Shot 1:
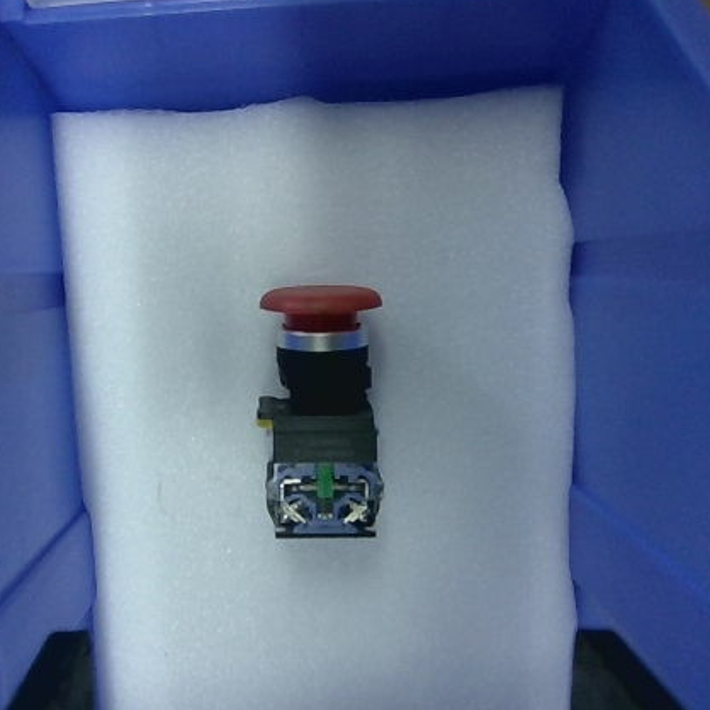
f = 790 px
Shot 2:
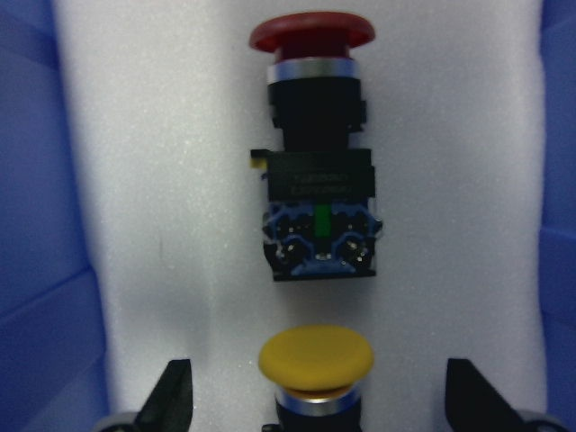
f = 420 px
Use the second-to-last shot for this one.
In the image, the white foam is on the left.
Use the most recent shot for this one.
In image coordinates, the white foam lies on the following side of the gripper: left.
